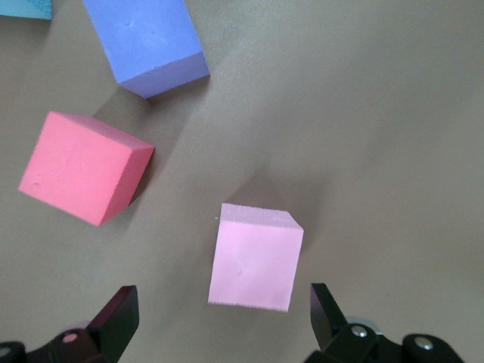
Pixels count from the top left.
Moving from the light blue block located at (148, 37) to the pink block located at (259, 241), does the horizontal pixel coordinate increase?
Yes
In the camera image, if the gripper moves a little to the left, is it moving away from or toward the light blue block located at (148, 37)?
Toward
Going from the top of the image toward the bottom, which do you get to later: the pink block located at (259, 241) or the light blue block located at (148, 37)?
The pink block
